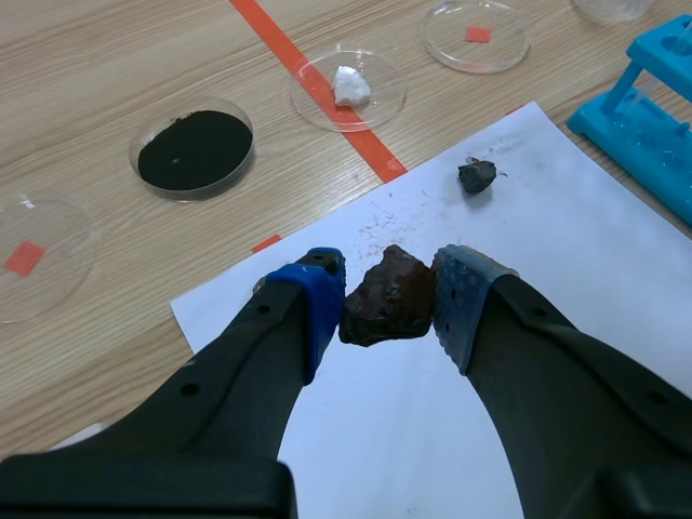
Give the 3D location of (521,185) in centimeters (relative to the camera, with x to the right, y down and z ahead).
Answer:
(11.9, -5.7, 29.3)

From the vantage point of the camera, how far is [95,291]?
0.857ft

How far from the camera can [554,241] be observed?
272mm

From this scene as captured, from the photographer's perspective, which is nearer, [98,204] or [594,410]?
[594,410]

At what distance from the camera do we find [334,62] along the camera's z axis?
0.352m

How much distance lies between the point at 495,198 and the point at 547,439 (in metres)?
0.230

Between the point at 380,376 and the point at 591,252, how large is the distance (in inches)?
6.19

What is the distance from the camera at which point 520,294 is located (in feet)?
0.310

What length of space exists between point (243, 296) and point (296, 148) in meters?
0.120

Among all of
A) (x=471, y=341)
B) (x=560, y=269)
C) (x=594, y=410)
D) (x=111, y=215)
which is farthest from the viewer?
(x=111, y=215)

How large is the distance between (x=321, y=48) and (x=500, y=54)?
15.0 cm

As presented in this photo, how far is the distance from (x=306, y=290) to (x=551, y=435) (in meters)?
0.061

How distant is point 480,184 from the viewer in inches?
11.04

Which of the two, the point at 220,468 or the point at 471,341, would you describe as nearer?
the point at 220,468

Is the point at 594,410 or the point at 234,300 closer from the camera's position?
the point at 594,410

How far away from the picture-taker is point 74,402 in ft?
0.759

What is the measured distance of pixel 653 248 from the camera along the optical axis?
0.881 feet

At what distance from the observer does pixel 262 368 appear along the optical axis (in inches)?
3.32

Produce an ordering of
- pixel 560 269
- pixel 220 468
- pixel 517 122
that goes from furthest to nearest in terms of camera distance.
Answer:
pixel 517 122 > pixel 560 269 > pixel 220 468

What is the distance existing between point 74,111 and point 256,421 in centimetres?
35.0

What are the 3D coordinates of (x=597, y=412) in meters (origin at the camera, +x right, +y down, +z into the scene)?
(0.041, 0.024, 0.069)

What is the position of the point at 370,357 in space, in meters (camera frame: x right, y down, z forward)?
(0.012, 0.051, 0.240)

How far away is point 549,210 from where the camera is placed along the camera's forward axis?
283mm
